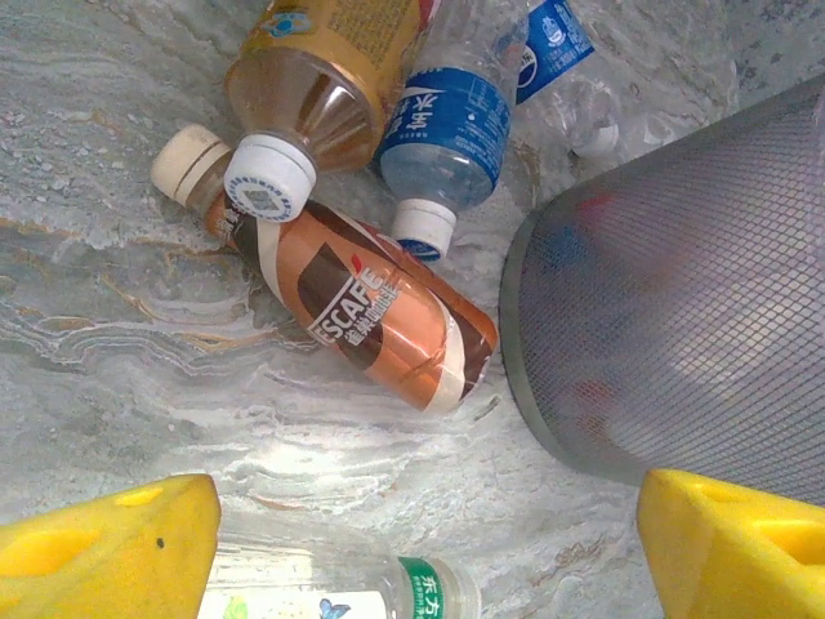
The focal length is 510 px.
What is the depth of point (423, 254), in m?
0.25
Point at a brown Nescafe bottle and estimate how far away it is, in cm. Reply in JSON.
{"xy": [356, 290], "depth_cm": 20.7}
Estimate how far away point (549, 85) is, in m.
0.32
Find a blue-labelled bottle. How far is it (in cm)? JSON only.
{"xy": [447, 129], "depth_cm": 23.9}
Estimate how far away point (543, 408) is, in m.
0.31
